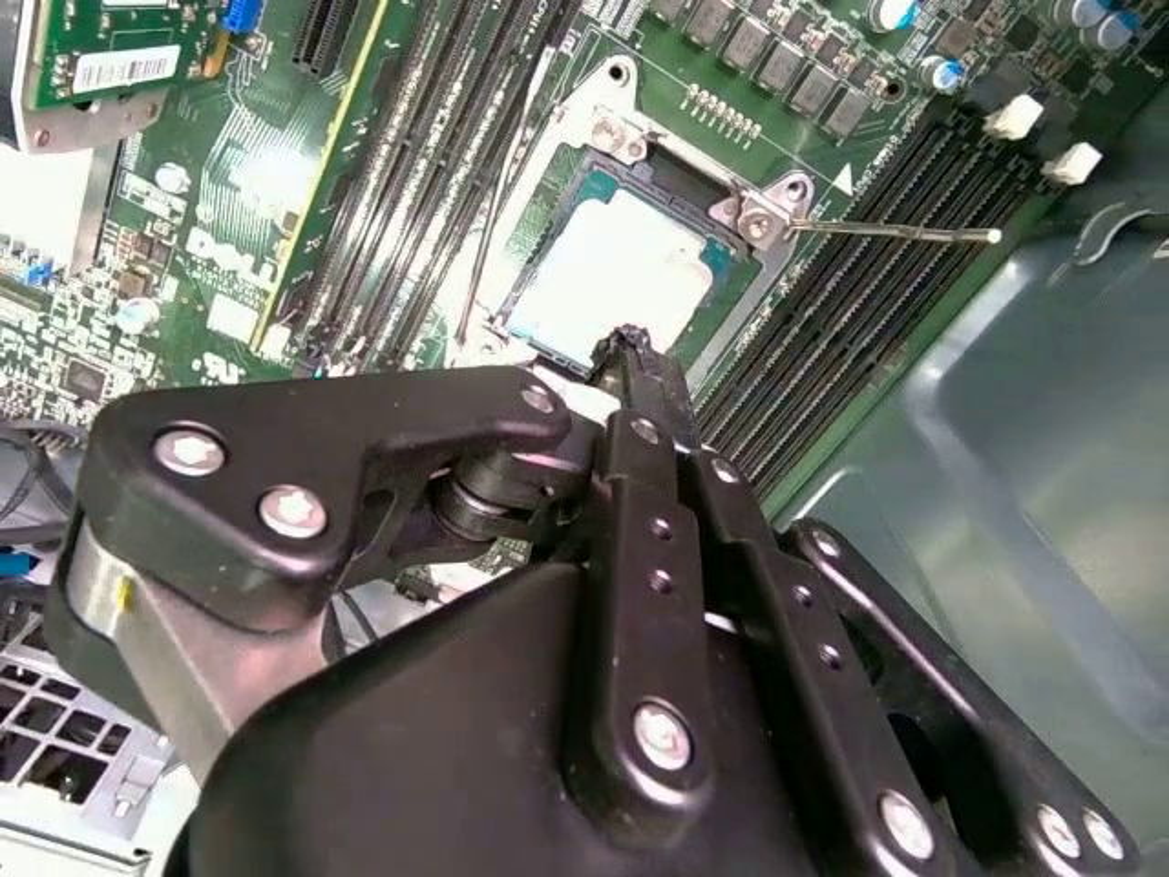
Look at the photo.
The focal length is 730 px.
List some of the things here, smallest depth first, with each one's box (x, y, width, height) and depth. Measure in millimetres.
1. white plastic connector: [985, 95, 58, 46], 170 mm
2. white plastic connector: [1043, 143, 60, 43], 174 mm
3. blue capacitor: [919, 55, 45, 40], 174 mm
4. green expansion card: [0, 0, 1169, 508], 199 mm
5. blue capacitor: [113, 298, 48, 38], 214 mm

